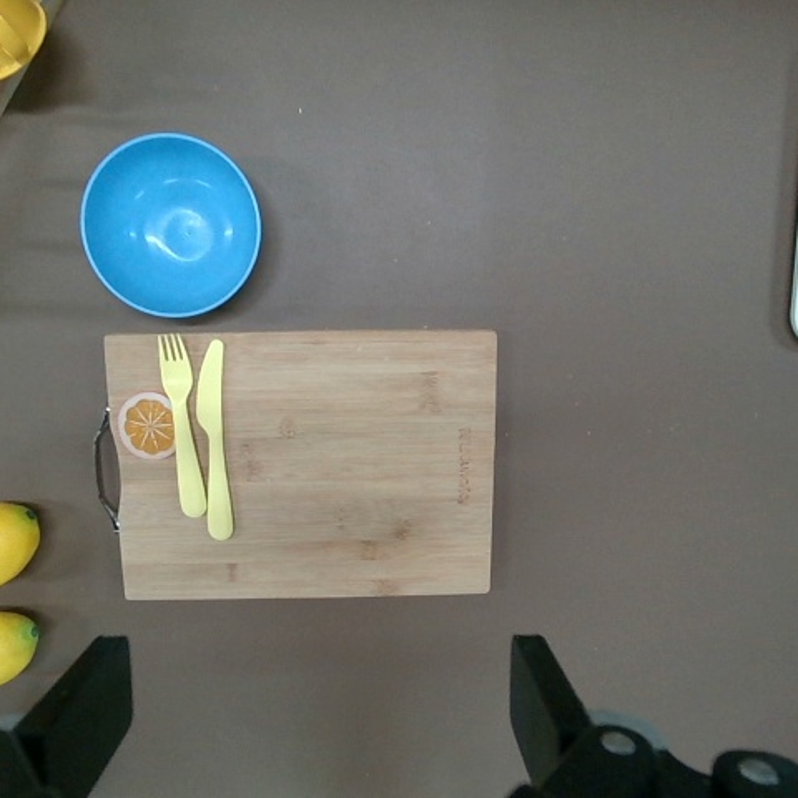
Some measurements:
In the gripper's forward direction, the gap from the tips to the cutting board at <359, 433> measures 0.391 m.
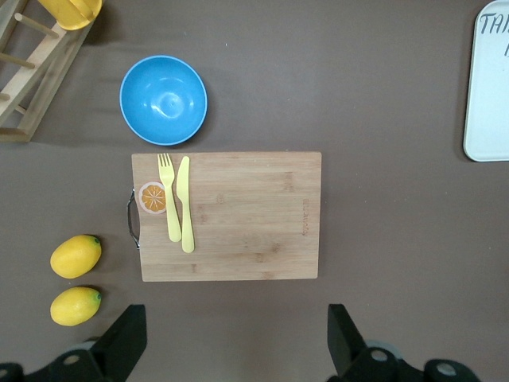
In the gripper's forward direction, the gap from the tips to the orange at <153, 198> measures 0.379 m.
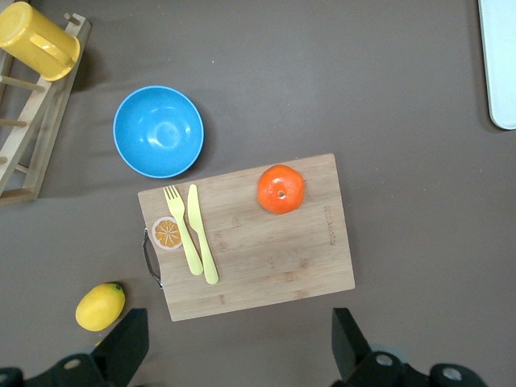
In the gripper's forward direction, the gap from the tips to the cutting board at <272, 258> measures 0.362 m.
